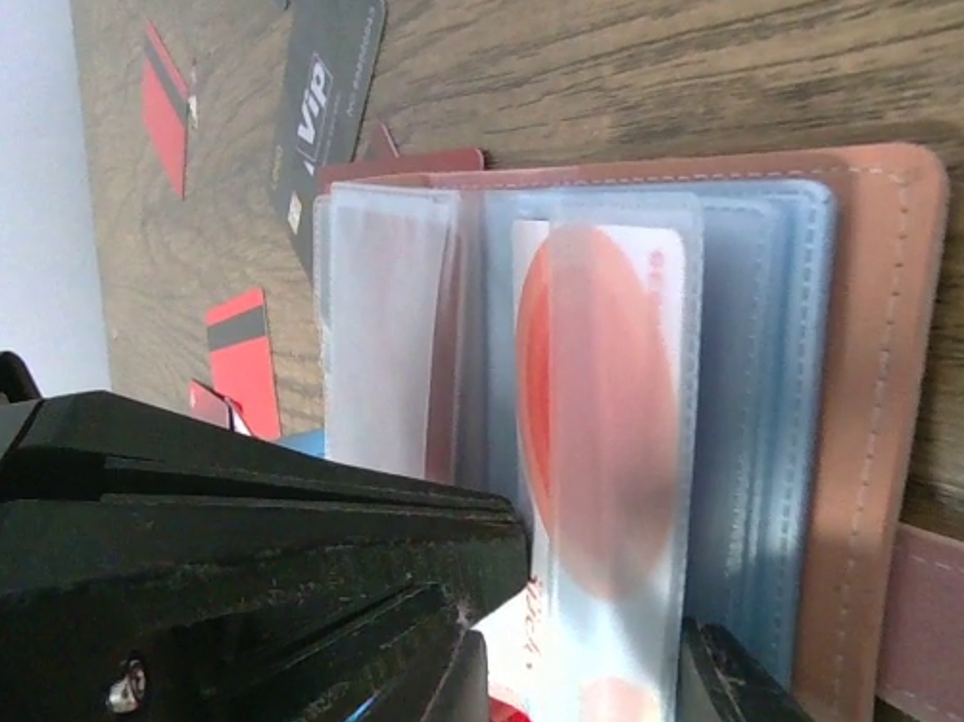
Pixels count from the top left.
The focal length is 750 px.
> Would the camera flash's light be stronger by the time it reached the red VIP card at pixel (164, 91) than at the dark grey card at pixel (338, 8)? Answer in JSON.
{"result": "no"}
> Which side of the red VIP card at pixel (164, 91) is the inner side, facing the dark grey card at pixel (338, 8), in the image, left or right? Answer in JSON.
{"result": "right"}
> If a robot misplaced the dark grey card at pixel (338, 8) onto the red VIP card at pixel (164, 91)'s location, which direction in the image fixes it, left or right? Answer in JSON.
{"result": "right"}
> In a depth map coloured red for near and blue for far, would the red VIP card at pixel (164, 91) be bluer than the dark grey card at pixel (338, 8)? Answer in JSON.
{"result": "yes"}
